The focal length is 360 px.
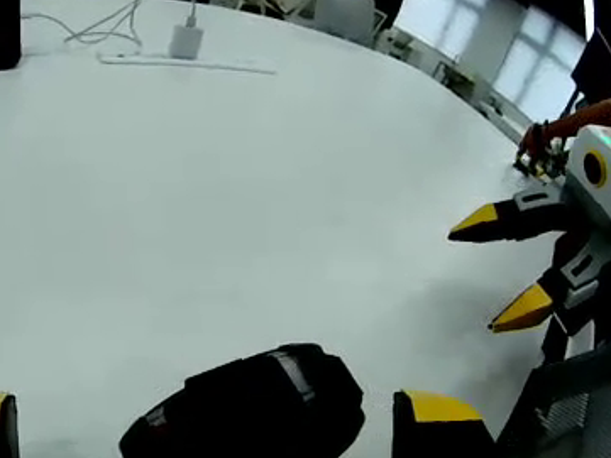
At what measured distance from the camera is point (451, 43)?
15.534 ft

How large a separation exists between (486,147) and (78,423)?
89.4cm

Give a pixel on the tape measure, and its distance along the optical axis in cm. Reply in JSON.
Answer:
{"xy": [242, 435], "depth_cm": 8.8}

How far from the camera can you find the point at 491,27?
418.8 cm

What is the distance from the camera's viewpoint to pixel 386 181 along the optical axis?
0.391m

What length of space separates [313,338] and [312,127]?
276 millimetres

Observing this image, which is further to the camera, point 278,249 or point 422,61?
point 422,61

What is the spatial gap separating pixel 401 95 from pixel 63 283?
76.4 cm

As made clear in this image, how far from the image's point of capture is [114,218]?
0.668 feet

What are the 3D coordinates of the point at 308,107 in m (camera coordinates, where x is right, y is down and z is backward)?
(0.009, -0.160, -0.460)

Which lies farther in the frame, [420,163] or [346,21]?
[346,21]

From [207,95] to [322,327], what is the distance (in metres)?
0.287

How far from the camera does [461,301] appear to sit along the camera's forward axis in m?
0.299

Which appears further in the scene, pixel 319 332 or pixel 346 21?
pixel 346 21

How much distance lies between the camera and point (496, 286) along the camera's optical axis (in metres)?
0.346

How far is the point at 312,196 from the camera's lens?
12.14 inches

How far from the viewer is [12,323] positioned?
130mm

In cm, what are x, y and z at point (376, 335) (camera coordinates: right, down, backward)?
(4.9, 7.0, -23.1)
